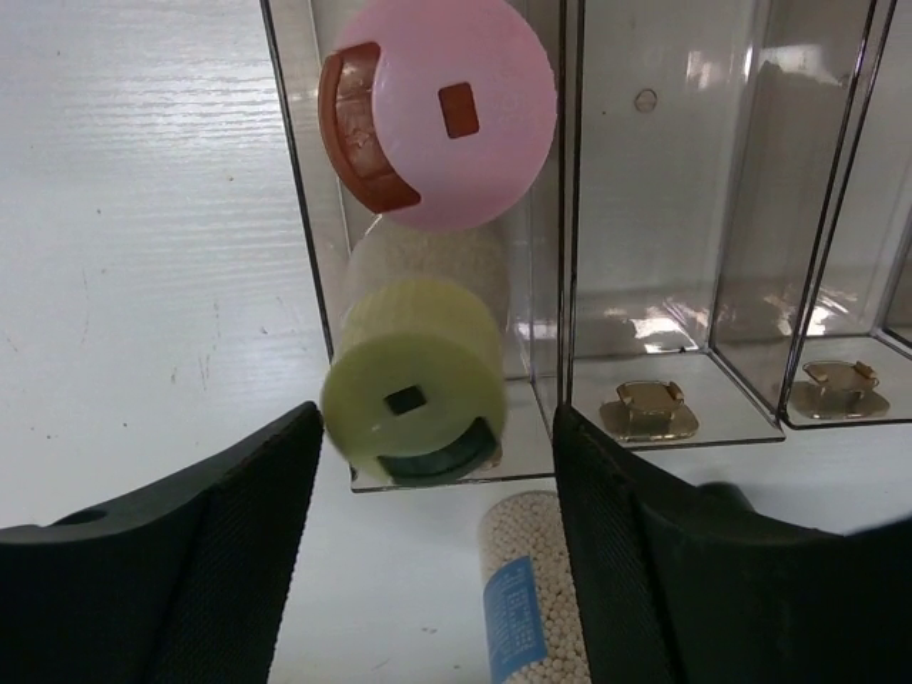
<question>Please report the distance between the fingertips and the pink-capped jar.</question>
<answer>Around 8cm to the pink-capped jar.</answer>
